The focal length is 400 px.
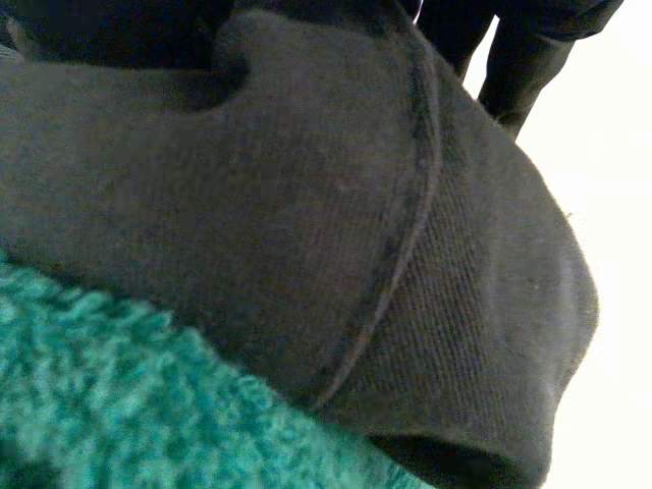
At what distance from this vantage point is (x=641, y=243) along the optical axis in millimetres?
467

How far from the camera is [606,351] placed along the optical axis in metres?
0.45

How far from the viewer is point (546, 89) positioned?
51.7 cm

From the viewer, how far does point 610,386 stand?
444mm

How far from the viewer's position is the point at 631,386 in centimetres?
44.1

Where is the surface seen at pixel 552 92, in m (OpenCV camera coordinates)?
(0.298, -0.193, 0.515)

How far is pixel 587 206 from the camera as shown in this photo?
48.3 centimetres

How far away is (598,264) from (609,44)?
0.958 feet

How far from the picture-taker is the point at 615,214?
1.565 ft

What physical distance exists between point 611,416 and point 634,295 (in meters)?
0.14

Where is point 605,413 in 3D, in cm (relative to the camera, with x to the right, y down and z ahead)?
(31.3, 19.0, 44.0)

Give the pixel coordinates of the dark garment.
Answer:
(305, 204)

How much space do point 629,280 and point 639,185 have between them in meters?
0.12

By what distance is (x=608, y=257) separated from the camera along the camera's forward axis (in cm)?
46.9

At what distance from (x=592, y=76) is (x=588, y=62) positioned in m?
0.02
